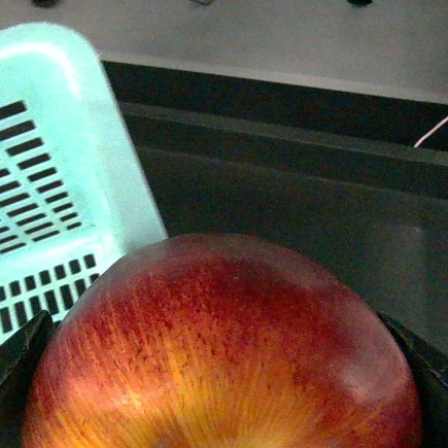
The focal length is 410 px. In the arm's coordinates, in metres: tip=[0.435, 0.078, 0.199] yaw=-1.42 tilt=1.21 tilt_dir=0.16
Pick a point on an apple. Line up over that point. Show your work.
Apple: pixel (220, 366)
Spot straight below the gripper: (211, 327)
Gap right in the picture ≈ -0.001 m
Gap up in the picture ≈ -0.022 m
Picture right, in the arm's axes = (cos(yaw), sin(yaw)) = (cos(-1.42), sin(-1.42)) = (0.150, -0.989)
Picture up, in the arm's axes = (-sin(yaw), cos(yaw)) = (0.989, 0.150)
Move = gap right · picture right + gap up · picture up = -0.001 · (0.150, -0.989) + (-0.022) · (0.989, 0.150) = (-0.022, -0.002) m
Target = tip + move = (0.435, 0.078) + (-0.022, -0.002) = (0.413, 0.076) m
Length of the move = √((-0.022)² + (-0.002)²) = 0.022 m
Lined up already (within 0.02 m)? 0.022 ≥ 0.02, so no
